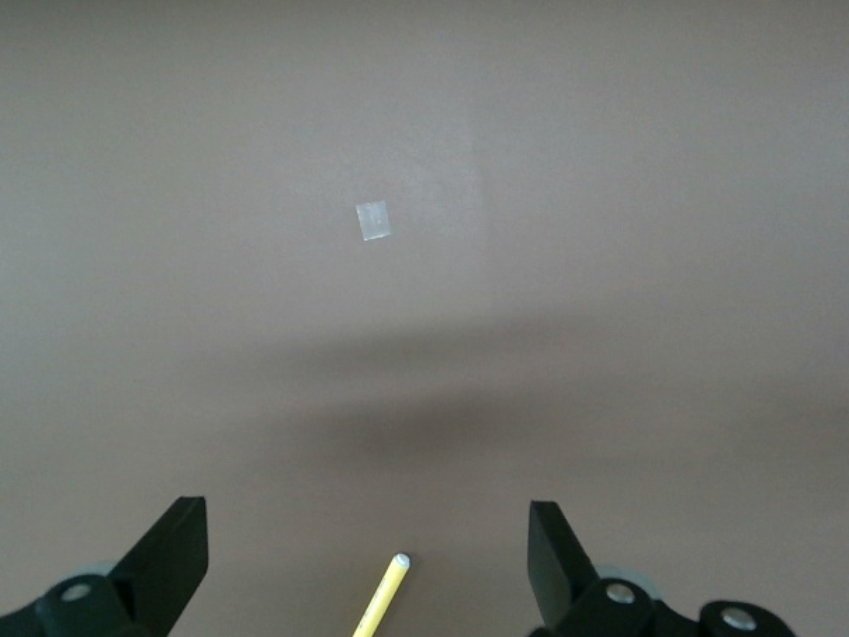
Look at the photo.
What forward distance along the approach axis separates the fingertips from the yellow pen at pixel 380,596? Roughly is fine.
~12 in.

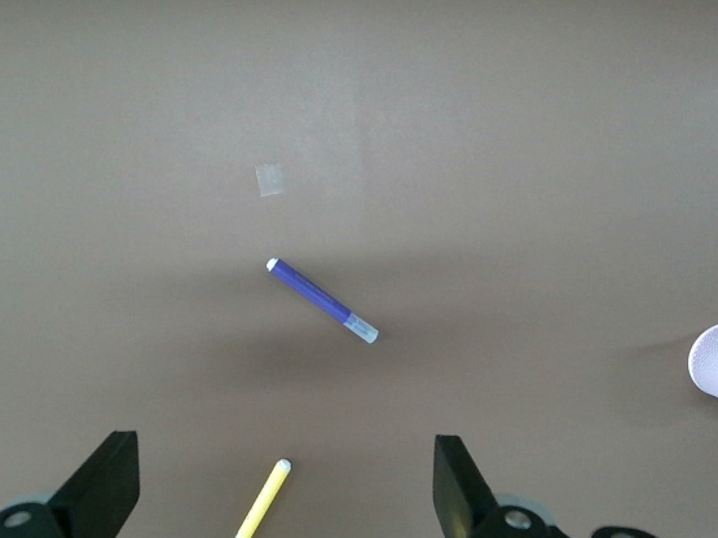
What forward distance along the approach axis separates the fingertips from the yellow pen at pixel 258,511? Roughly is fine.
~14 in.

